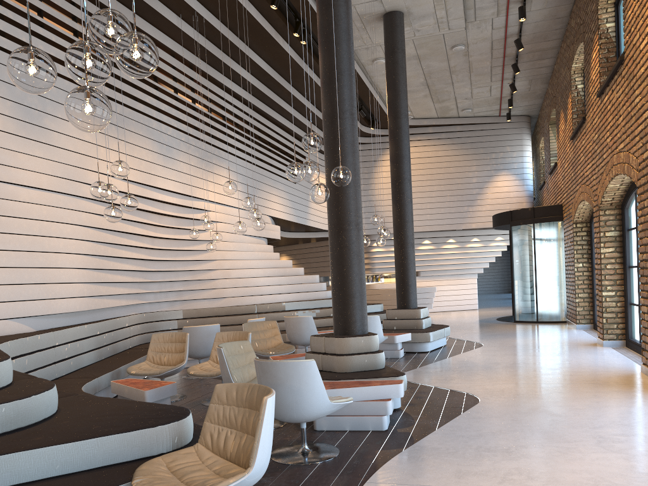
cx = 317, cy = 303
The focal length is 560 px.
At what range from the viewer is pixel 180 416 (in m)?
3.29

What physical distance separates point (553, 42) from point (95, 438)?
1266 cm

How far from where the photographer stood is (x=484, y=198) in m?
17.7

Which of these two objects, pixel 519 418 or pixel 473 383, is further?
pixel 473 383

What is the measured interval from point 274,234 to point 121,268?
531 cm

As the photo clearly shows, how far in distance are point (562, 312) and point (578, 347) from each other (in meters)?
4.34

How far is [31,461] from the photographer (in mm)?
2765

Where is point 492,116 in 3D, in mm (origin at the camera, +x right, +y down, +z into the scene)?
(5469, -5849, 17488)

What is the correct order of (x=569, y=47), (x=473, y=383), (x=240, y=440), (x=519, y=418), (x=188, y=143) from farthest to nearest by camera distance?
(x=569, y=47) → (x=188, y=143) → (x=473, y=383) → (x=519, y=418) → (x=240, y=440)

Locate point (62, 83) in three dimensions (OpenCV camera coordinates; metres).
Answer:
(-3.09, -2.66, 6.77)

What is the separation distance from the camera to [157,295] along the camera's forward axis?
9929mm

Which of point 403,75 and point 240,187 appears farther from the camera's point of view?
point 240,187

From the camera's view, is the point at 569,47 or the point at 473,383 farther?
the point at 569,47

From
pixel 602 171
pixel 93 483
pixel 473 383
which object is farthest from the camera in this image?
pixel 602 171

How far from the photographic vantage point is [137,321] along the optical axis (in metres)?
9.44

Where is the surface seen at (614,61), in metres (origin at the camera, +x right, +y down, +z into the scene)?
(4.43, -3.61, 8.33)

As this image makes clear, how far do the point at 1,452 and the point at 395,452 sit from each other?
2.59m

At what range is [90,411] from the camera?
3.54 meters

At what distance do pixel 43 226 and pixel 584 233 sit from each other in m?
10.0

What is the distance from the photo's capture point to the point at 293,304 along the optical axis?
443 inches

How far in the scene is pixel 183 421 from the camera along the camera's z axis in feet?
10.7

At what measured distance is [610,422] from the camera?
4.62m

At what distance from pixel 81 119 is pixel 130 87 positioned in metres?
6.74
